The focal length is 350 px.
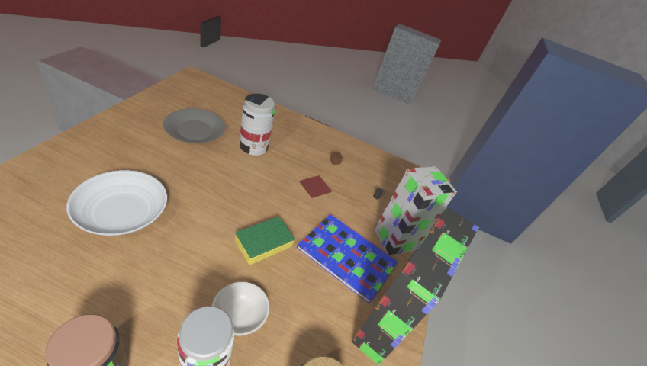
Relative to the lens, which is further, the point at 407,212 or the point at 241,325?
the point at 407,212

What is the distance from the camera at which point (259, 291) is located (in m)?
0.604

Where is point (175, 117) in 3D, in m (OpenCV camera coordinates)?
(-0.378, -0.167, 0.904)

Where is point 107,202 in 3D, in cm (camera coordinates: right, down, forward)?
(-42.0, 3.8, 68.4)

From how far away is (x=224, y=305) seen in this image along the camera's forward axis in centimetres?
59.2

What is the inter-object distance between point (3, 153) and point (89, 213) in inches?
62.49

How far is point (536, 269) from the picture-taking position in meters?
2.056

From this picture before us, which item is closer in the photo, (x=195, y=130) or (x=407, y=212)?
(x=407, y=212)

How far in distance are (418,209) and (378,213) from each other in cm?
19.6

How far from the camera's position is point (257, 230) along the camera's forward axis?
69.2 cm

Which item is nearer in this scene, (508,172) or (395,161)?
(395,161)

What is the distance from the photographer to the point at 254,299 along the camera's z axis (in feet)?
1.997

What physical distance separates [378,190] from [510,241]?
1.657 m

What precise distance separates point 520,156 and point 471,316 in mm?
847

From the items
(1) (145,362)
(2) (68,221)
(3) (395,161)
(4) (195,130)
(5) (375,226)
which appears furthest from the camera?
(3) (395,161)

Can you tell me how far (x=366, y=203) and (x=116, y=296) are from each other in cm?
54.7

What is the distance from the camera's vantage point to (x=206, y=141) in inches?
33.80

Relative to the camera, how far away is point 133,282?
23.22 inches

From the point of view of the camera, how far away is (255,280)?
64.7 cm

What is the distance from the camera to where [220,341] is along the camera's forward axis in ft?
1.364

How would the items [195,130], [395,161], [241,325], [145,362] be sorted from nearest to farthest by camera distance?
[145,362] < [241,325] < [195,130] < [395,161]

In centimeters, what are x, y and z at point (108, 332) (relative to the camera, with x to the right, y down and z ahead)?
(-26.1, 18.2, 42.8)

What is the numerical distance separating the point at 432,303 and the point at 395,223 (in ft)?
0.947
